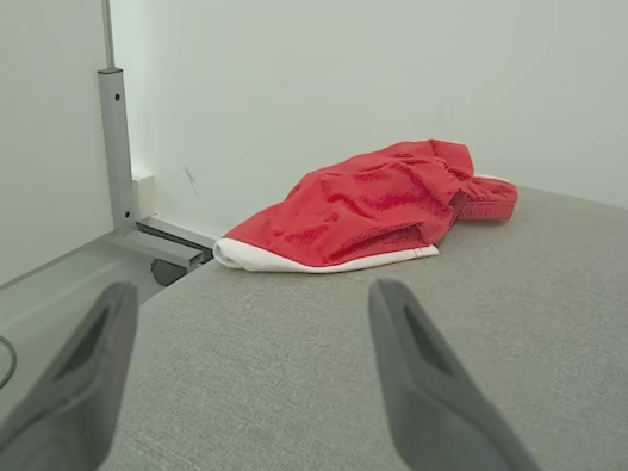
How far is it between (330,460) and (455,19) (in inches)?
25.58

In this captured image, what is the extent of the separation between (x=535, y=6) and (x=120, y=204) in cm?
73.4

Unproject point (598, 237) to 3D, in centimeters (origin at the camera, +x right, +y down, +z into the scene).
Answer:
(22.7, 0.3, 49.1)

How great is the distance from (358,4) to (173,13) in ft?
1.102

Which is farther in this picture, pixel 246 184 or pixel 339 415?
pixel 246 184

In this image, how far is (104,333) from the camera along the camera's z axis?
0.089m

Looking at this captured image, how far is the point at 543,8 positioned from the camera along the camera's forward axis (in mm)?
733

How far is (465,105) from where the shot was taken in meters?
0.806

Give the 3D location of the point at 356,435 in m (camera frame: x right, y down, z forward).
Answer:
(0.022, 0.106, 0.302)

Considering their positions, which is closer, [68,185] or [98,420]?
[98,420]

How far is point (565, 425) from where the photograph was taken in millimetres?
305

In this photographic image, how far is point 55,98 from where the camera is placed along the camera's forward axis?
906mm

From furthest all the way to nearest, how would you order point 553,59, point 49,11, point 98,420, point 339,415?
1. point 49,11
2. point 553,59
3. point 339,415
4. point 98,420

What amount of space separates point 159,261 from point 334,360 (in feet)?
2.633

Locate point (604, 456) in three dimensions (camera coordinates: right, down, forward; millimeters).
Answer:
(141, 108, 289)

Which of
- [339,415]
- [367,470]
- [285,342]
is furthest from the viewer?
[285,342]

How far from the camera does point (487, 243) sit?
0.476 meters

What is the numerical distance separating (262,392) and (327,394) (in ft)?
0.121

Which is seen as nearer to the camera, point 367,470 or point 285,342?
point 367,470

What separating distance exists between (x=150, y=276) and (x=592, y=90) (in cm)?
79.2

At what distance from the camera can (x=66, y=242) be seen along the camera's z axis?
986 millimetres

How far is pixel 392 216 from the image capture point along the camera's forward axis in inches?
18.13

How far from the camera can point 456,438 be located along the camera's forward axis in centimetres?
7.6
